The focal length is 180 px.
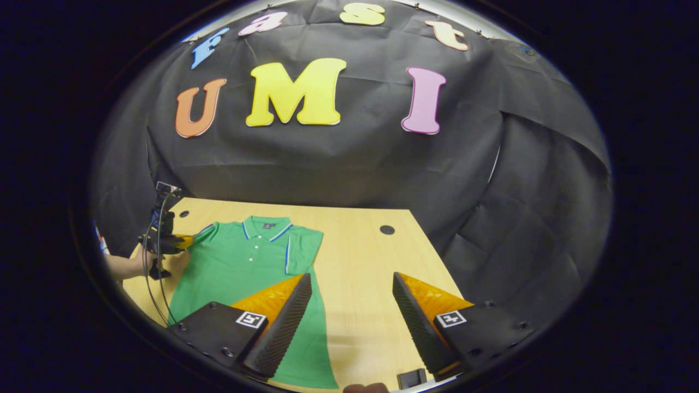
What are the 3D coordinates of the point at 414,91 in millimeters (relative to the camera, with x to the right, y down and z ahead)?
(222, -432, 466)

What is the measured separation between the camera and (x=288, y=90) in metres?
0.465

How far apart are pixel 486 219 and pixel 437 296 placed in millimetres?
793

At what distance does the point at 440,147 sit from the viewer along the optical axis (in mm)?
577

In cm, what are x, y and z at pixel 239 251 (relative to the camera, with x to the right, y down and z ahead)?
(-32.4, 16.8, 41.6)

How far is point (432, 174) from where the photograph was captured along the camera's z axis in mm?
640

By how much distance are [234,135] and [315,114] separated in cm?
33.4

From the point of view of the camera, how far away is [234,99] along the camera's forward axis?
446 mm

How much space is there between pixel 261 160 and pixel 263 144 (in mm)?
70

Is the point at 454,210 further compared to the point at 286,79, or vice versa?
the point at 454,210

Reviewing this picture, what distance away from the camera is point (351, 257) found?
45.8 centimetres

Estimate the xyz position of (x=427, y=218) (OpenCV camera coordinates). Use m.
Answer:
(0.361, 0.095, 0.757)

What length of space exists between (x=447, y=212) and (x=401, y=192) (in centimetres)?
27.8

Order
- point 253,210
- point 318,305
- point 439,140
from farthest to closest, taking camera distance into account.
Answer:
point 253,210, point 439,140, point 318,305

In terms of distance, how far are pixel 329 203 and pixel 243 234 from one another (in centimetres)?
36.3

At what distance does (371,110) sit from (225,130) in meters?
0.564

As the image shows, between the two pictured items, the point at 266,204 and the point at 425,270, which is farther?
the point at 266,204

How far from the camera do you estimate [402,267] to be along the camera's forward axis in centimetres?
42.5

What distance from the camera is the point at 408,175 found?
64.6cm

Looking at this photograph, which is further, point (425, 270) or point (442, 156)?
point (442, 156)

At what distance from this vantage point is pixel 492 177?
23.46 inches

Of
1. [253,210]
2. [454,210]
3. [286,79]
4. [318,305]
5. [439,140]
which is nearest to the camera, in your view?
[318,305]

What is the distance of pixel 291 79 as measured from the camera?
44.3 cm
